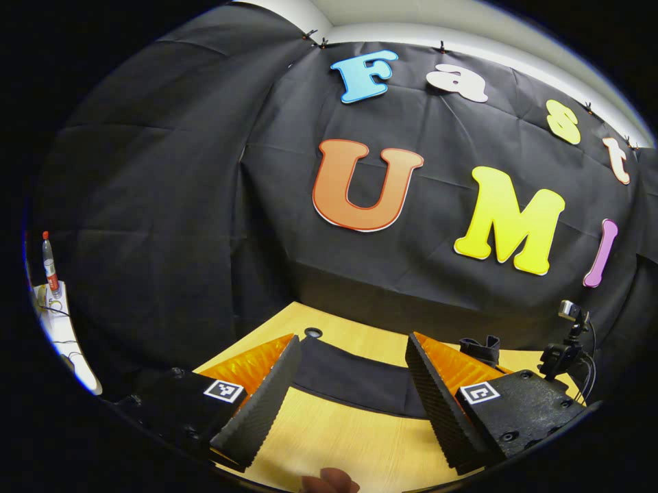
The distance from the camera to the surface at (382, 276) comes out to 613 millimetres.
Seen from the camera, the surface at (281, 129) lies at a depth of 648 millimetres.
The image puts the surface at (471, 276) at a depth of 516 millimetres.
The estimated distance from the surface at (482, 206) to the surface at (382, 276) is 371 millimetres.
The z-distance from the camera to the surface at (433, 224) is 554 millimetres.
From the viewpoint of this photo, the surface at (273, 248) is 737 millimetres away.
